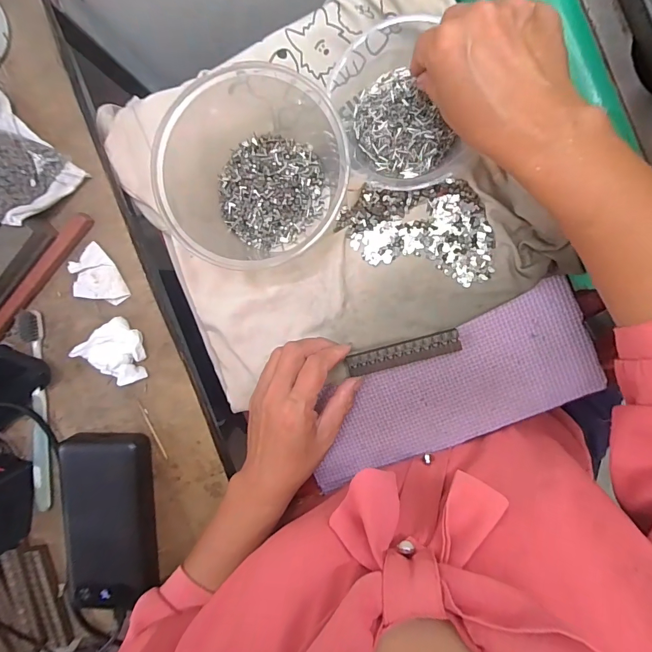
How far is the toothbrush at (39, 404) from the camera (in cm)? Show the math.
Opposite edges: (28, 310), (49, 509)
Actual size parallel to the image plane: about 18.0 cm
Size in the image = sqrt((49 - 28)^2 + (509 - 310)^2) = 200 px
Focal length: about 400 px
Distance from the camera = focal length * actual size / size in the image = 400 * 18.0 / 200 = 36.0 cm
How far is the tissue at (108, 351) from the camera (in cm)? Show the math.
Opposite edges: (87, 339), (148, 375)
Actual size parallel to the image plane: about 6.0 cm
Size in the image = sqrt((148 - 87)^2 + (375 - 339)^2) = 71 px
Distance from the camera = focal length * actual size / size in the image = 400 * 6.0 / 71 = 33.8 cm
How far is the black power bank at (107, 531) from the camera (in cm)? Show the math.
Opposite edges: (103, 433), (114, 610)
Actual size parallel to the image plane: about 15.7 cm
Size in the image = sqrt((114 - 103)^2 + (610 - 433)^2) = 177 px
Distance from the camera = focal length * actual size / size in the image = 400 * 15.7 / 177 = 35.5 cm
